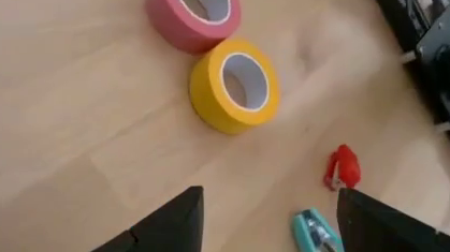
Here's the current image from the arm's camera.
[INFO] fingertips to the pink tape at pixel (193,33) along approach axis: 13.6 cm.
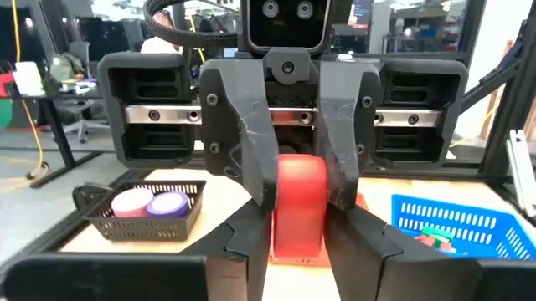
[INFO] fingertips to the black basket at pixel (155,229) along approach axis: 23.9 cm.
